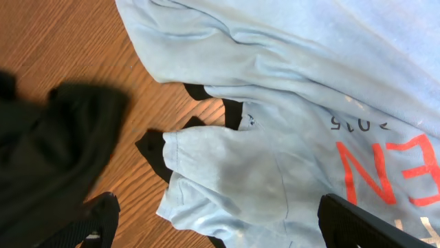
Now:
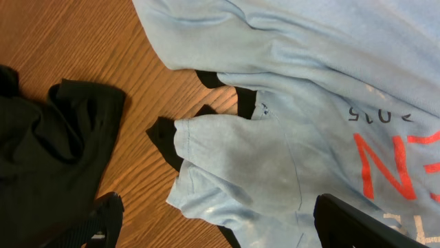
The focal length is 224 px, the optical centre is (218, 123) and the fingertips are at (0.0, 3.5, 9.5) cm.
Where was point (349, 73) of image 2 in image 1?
[329, 85]
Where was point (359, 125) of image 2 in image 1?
[341, 134]
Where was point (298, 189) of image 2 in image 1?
[284, 197]
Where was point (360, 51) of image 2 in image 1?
[339, 63]
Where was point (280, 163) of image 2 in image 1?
[266, 173]
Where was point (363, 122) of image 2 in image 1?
[344, 131]
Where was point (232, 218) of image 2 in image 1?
[222, 228]
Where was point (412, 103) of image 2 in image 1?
[388, 112]
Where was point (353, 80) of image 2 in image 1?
[333, 91]
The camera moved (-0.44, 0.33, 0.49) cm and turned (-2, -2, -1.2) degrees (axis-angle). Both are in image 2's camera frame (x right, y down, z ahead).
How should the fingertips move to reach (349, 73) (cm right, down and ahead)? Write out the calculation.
In image 1: (329, 85)
Lens distortion: small
With the camera's turn undone = (329, 85) rotated by (2, 2, 1.2) degrees = (341, 79)
Shift in x = 341 − 349 = -8 px, too small to triangulate
Depth ≈ 17.6 cm
Right of the camera ≈ 10.5 cm
Down from the camera ≈ -3.9 cm
Offset = (right, down, depth) − fingertips = (10.5, -3.9, 17.6) − (0.0, 3.5, 9.5) = (10.5, -7.4, 8.1) cm
Between the fingers? no
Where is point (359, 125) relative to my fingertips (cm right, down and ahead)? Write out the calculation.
In image 1: (341, 134)
Lens distortion: small
With the camera's turn undone = (341, 134) rotated by (2, 2, 1.2) degrees = (351, 129)
Shift in x = 351 − 359 = -8 px, too small to triangulate
Depth ≈ 18.6 cm
Right of the camera ≈ 11.9 cm
Down from the camera ≈ 0.2 cm
Offset = (right, down, depth) − fingertips = (11.9, 0.2, 18.6) − (0.0, 3.5, 9.5) = (11.9, -3.3, 9.1) cm
Between the fingers? no
